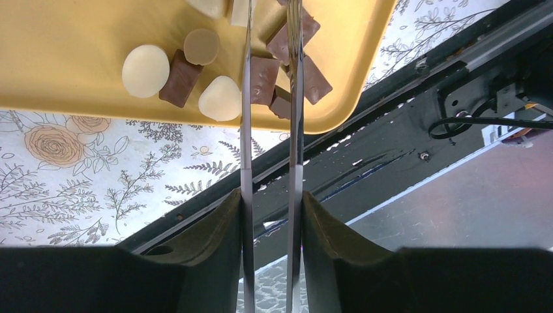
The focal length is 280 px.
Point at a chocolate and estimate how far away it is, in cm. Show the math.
Pixel: (185, 72)
Edges: (169, 102), (188, 62)
Size in the image = √((188 - 169)² + (102 - 62)²) = 44 px
Physical size ≈ 3.2 cm
Distance = focal length × physical size / size in the image = 280 × 3.2 / 44 = 20.4 cm
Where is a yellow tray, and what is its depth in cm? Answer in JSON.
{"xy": [70, 38], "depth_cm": 17.9}
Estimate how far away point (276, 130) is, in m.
0.24
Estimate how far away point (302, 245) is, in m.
0.13
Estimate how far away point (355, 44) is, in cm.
21.8
